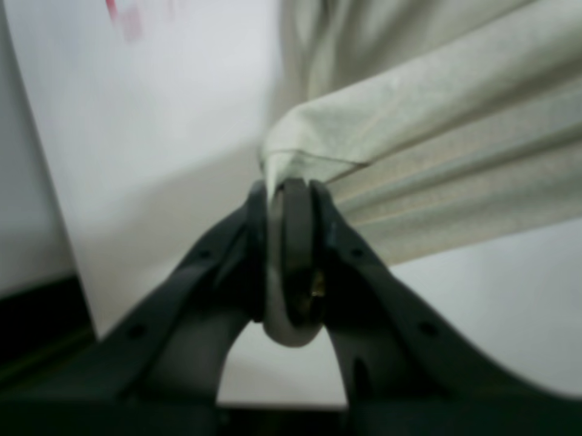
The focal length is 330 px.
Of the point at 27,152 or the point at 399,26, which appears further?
the point at 27,152

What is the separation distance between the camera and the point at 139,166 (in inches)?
12.94

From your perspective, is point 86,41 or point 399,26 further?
point 86,41

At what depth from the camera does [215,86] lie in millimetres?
287

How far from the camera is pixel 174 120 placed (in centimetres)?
30.9

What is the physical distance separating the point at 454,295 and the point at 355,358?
0.596 ft

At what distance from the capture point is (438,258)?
23.3 centimetres

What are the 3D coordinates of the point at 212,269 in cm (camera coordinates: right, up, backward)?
(-1.9, -1.3, -8.0)

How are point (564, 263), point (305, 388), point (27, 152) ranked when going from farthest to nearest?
point (27, 152) > point (305, 388) > point (564, 263)

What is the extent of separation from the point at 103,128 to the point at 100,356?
0.350m

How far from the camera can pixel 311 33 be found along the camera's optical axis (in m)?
0.235

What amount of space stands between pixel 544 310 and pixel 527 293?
0.014 m

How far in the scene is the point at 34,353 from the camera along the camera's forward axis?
103.7 centimetres

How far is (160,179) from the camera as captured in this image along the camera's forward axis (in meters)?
0.321

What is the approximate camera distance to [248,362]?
1.018ft

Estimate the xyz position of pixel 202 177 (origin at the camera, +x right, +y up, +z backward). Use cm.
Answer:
(-8.2, 3.7, -30.4)

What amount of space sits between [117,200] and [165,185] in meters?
0.063
